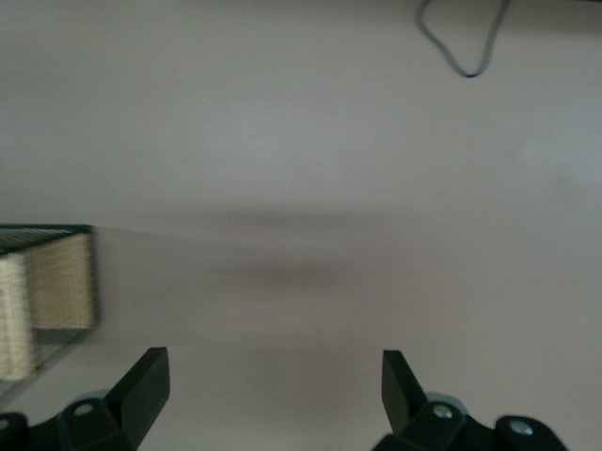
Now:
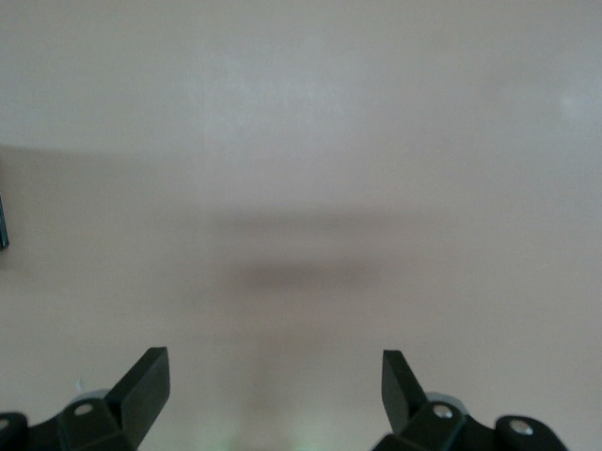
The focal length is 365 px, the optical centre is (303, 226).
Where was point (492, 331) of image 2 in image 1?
[557, 405]
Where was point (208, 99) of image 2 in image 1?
[303, 186]
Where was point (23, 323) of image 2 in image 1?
hidden
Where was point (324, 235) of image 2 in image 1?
[403, 313]
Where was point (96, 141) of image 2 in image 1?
[193, 223]
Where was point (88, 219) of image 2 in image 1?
[180, 295]
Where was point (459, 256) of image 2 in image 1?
[528, 333]
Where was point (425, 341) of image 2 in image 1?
[493, 414]
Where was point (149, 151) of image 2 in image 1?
[243, 233]
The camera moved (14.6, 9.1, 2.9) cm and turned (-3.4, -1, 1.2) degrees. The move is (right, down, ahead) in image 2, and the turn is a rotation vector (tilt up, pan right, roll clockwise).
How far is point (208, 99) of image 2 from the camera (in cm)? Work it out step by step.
Same point in image 1: (303, 186)
Lens distortion: small
Corrected for the turn = (303, 186) rotated by (3.4, 1, -1.2) degrees = (308, 164)
Parallax in x = 308 - 208 = 100 px
Pixels from centre = 308 - 303 = 5 px
Depth = (focal length · move right - pixels from centre · move ahead) / parallax = (365 · 14.6 - 5 · 2.9) / 100 = (5329 - 14.5) / 100 = 5314.5 / 100 = 53.1 cm
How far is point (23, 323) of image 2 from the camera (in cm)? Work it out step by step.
Same point in image 1: hidden, so can't triangulate
Estimated depth ≈ 58.4 cm
